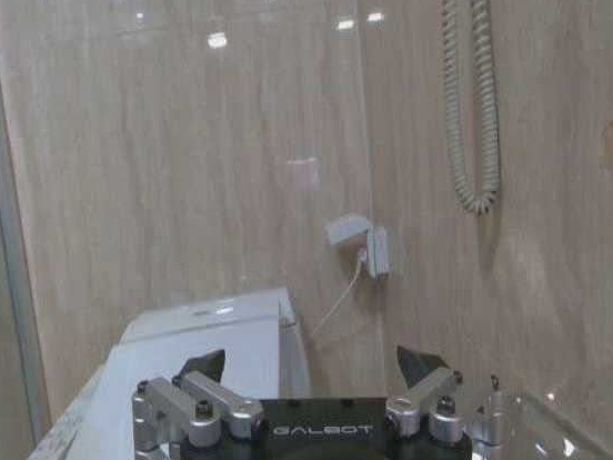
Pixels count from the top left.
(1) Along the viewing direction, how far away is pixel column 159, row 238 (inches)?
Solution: 43.1 in from the camera.
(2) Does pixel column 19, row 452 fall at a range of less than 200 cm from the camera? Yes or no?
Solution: yes
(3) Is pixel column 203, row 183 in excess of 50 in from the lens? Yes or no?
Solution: no
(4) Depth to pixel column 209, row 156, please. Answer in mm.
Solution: It's about 1091 mm away.
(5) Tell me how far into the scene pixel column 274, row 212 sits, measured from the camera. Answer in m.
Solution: It's 1.109 m away.
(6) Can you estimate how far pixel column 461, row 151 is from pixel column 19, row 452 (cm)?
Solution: ~134.2 cm
